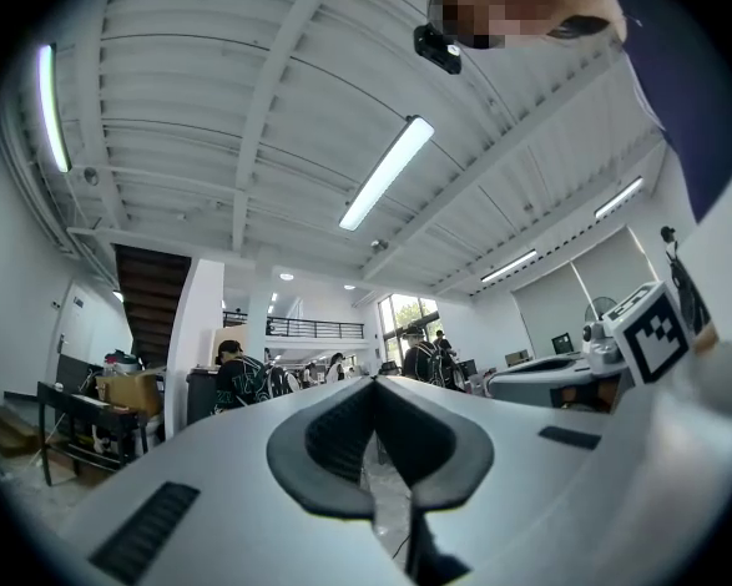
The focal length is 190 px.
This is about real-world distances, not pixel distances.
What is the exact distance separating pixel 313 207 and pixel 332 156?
23.97 inches

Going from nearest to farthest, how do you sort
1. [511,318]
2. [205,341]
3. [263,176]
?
[263,176], [205,341], [511,318]

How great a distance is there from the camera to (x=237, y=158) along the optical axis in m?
1.22

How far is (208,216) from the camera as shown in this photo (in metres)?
1.67

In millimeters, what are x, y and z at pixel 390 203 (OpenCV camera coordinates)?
(270, -983, 1927)

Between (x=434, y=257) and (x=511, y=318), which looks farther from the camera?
(x=511, y=318)

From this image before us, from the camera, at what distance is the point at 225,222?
1.80m

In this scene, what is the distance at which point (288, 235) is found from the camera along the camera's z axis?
7.145 ft

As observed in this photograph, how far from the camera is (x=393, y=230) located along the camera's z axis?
2.33 metres

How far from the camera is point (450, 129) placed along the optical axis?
117.2 centimetres

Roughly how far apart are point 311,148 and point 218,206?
1181 millimetres

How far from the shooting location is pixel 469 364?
417.7cm

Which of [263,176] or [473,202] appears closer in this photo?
[263,176]

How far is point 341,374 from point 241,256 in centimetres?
216.8

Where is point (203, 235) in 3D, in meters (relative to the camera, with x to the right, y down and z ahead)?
(-1.944, -0.677, 1.796)

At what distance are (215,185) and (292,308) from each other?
4.57 metres

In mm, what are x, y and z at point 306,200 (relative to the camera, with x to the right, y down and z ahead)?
(-619, -950, 1762)

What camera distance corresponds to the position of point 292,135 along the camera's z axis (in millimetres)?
1158

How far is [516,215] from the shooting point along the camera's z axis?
6.975ft

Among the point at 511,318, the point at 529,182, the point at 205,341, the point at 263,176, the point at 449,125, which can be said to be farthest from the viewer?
the point at 511,318

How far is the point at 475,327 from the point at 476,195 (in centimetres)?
394.0

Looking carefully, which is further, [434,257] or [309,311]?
[309,311]

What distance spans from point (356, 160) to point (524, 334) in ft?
16.50
